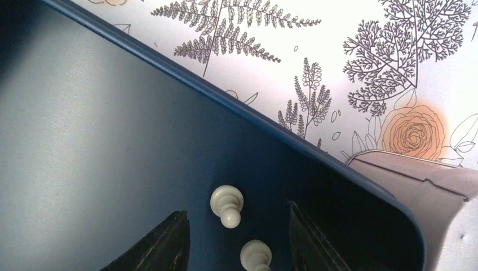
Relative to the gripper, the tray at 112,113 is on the left.
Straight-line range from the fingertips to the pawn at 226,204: 1.4 cm.
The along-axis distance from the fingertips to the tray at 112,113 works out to 2.9 cm.
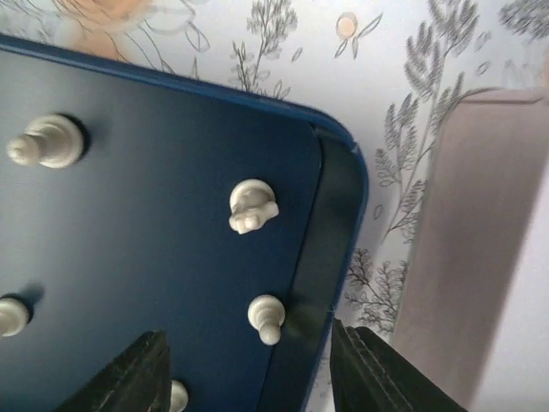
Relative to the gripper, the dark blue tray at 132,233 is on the left.
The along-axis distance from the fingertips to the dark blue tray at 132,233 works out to 7.2 cm.
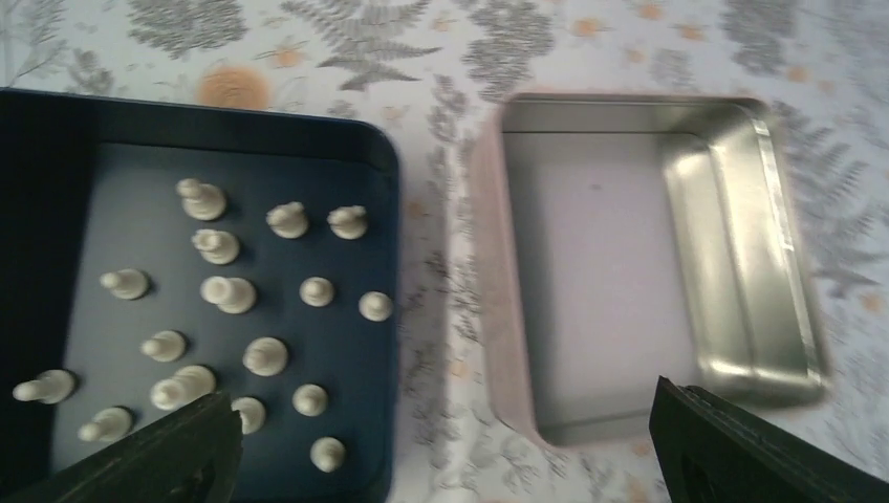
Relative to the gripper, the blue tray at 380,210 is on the left.
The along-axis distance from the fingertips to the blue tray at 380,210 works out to 17.6 cm.
